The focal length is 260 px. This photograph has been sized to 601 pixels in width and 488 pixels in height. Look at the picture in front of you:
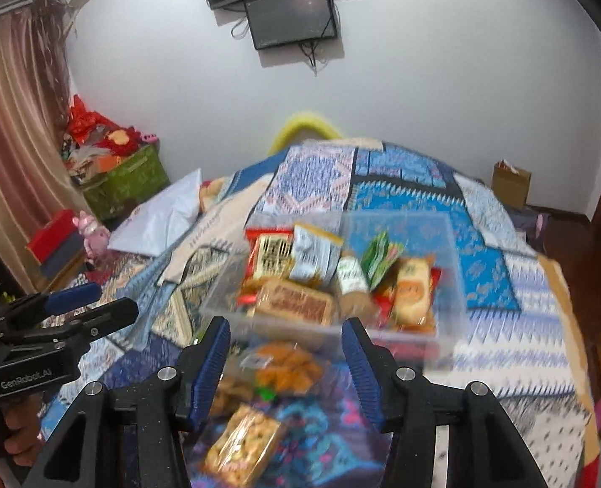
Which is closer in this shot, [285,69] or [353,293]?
[353,293]

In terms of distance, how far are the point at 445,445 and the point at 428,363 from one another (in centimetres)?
9.0

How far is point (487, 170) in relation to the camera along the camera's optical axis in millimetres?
1157

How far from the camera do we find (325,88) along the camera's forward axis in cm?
111.9

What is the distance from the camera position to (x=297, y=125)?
4.121 feet

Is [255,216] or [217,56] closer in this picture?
[255,216]

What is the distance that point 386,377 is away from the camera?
0.073 m

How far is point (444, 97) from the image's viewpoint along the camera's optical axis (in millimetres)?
993

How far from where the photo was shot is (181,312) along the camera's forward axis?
1.135 feet

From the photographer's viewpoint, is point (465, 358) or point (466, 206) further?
point (466, 206)

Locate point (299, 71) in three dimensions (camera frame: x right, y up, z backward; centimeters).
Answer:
(0.9, 85.3, -108.1)

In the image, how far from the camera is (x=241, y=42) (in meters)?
1.003

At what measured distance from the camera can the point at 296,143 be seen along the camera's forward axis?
4.350 feet

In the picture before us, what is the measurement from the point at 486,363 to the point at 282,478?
225 millimetres

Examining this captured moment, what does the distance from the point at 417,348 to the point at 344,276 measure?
0.106 meters

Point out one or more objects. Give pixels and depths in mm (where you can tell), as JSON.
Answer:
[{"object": "green box", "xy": [127, 184], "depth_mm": 1247}, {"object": "white pillow", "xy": [165, 221], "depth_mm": 814}, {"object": "dark screen", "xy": [291, 22]}, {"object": "bed", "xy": [480, 251], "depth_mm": 311}]

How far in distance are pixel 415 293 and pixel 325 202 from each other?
26.4 centimetres

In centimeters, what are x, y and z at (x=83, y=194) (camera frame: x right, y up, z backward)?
(-138.9, 35.0, -123.1)
